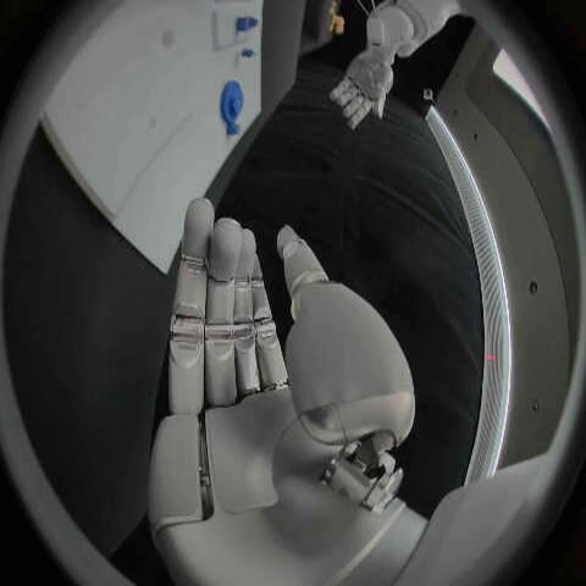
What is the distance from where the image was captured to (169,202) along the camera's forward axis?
17.6cm

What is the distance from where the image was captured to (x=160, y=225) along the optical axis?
17.4cm

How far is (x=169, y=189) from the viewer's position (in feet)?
0.553

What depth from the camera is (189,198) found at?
21.3cm

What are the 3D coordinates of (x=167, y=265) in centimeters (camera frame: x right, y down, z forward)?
(-17.9, -3.2, 20.5)

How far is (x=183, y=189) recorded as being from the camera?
19.5 centimetres

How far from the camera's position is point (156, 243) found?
17.6cm

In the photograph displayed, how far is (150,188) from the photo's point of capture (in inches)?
5.54

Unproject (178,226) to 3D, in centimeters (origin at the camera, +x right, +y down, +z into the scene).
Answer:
(-16.4, -8.0, 20.7)

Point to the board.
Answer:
(136,122)

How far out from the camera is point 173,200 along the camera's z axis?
0.184 meters
